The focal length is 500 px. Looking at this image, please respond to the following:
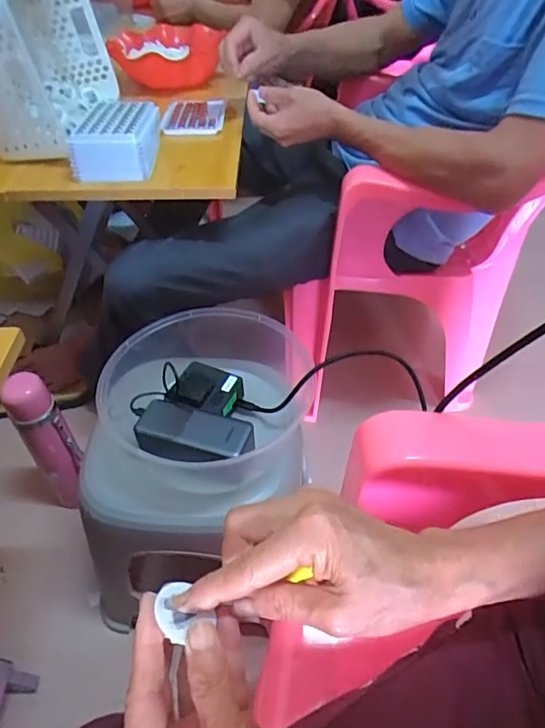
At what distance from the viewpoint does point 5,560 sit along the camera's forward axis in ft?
2.647

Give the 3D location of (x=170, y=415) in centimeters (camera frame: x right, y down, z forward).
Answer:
(-11.9, 5.9, 57.5)

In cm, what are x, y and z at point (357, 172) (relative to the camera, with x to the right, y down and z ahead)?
(11.0, -24.8, 64.4)

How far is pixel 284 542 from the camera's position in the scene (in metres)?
0.240

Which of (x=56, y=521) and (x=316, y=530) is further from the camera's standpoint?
(x=56, y=521)

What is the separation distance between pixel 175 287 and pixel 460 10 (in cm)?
58.8

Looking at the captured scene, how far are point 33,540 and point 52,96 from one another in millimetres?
723

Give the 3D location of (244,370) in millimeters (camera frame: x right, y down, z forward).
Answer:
(-39, 10, 678)

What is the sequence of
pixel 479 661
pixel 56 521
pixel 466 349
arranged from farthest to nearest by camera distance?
1. pixel 466 349
2. pixel 56 521
3. pixel 479 661

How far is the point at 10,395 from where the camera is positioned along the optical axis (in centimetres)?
68.4

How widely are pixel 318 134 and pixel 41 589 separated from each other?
0.810m

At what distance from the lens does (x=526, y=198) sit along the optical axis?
0.634m

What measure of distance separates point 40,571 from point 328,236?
69.2 cm

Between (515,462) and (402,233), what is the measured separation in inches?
18.37

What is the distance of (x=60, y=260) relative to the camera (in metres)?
1.201

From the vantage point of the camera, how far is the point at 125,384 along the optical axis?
0.643 meters

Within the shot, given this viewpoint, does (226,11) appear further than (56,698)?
Yes

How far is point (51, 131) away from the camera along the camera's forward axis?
69.5 cm

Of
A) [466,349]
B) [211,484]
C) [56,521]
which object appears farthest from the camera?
[466,349]

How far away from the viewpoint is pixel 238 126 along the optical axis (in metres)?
0.778

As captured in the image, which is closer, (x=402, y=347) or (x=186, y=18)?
(x=402, y=347)

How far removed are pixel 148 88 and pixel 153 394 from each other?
0.631 m

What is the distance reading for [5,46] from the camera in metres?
0.585
